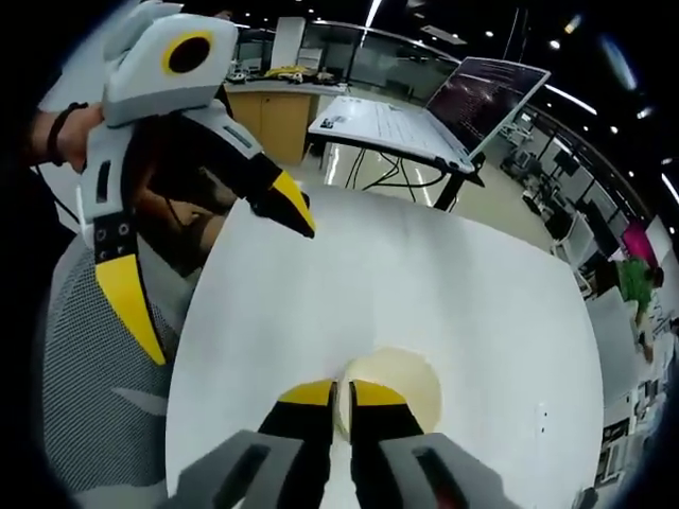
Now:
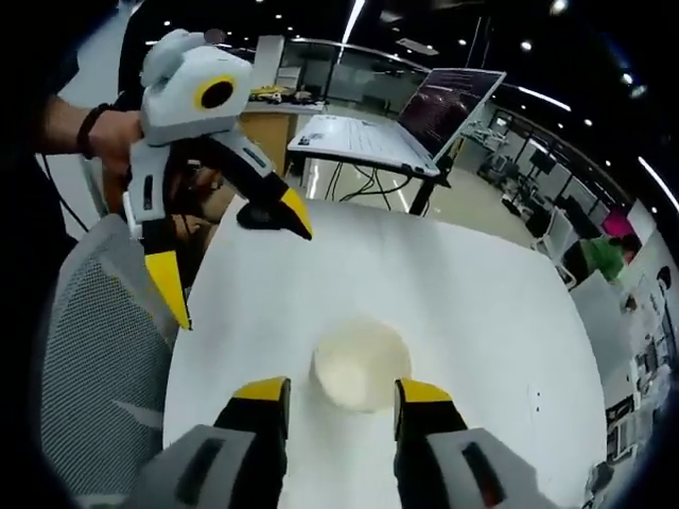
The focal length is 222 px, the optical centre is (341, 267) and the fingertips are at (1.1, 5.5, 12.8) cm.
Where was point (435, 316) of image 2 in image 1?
[455, 324]
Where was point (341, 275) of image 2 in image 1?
[358, 273]
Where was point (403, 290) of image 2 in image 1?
[425, 293]
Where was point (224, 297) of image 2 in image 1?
[229, 294]
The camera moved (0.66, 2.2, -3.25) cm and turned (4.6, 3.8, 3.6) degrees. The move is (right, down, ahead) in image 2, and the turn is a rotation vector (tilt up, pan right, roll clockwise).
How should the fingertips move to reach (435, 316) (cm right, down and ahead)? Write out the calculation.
Match in image 1: (455, 324)
Lens distortion: too large to triangulate
Depth by eye ~ 33.9 cm
Right of the camera ~ 15.6 cm
Down from the camera ~ 8.1 cm
Offset = (right, down, depth) - fingertips = (15.6, 8.1, 33.9) - (1.1, 5.5, 12.8) = (14.5, 2.6, 21.1) cm
Between the fingers? no
